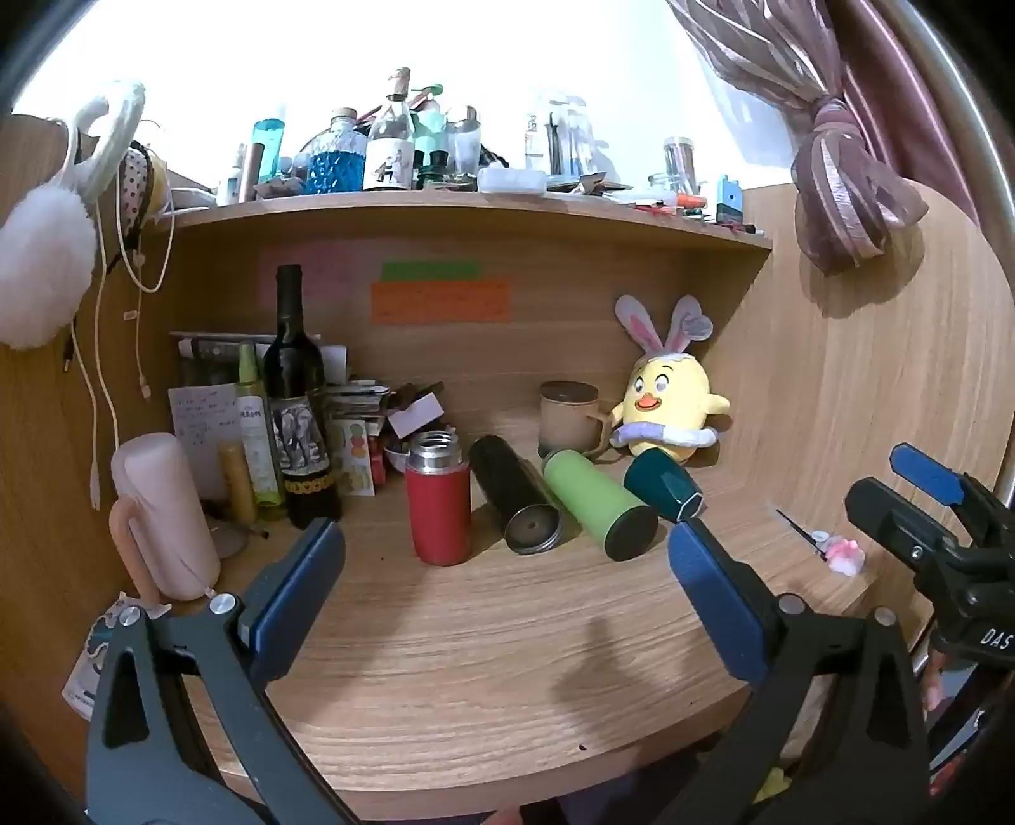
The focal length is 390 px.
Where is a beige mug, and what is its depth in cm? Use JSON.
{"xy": [571, 419], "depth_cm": 56.5}
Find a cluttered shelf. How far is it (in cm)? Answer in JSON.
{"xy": [475, 203], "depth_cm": 32.9}
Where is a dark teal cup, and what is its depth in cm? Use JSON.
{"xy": [662, 485], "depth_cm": 43.9}
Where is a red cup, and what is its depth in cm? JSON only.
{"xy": [438, 508], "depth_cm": 34.7}
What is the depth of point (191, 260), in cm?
35.8
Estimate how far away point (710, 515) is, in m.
0.453
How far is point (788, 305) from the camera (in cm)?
41.2
